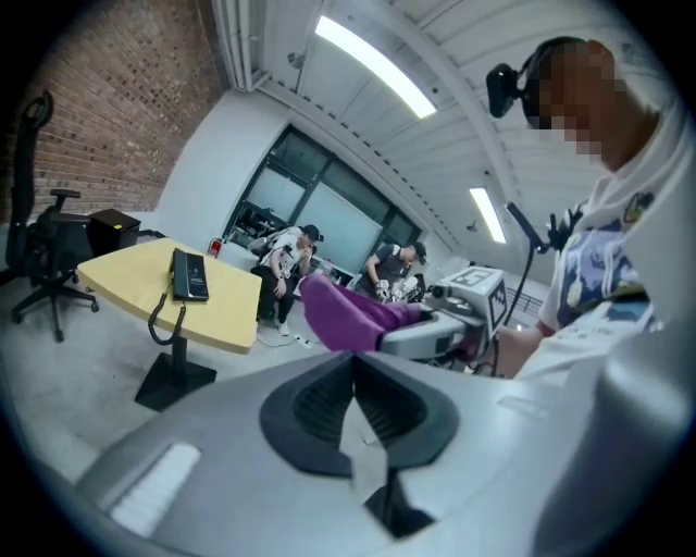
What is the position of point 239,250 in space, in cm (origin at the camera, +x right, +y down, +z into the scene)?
(-165.8, -32.4, 221.8)

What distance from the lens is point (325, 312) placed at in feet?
0.514

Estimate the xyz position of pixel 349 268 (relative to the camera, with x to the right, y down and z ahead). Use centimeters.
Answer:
(1.8, -7.8, 328.5)

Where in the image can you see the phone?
(190,275)

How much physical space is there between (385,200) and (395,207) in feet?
0.881

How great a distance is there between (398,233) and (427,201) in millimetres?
926

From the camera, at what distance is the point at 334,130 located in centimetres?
205.4

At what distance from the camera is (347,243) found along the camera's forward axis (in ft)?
10.231

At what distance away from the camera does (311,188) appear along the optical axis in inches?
100.72

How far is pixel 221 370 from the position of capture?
0.855m

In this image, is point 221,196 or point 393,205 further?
point 393,205

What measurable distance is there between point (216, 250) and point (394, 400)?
2.551 m

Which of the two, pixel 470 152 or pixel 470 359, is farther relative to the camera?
pixel 470 152

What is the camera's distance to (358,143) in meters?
2.250

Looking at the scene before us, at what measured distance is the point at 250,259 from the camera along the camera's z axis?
2.243m

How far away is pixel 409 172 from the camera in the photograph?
2400mm

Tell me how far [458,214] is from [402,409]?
3.503m

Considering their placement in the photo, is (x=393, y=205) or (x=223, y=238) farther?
(x=393, y=205)
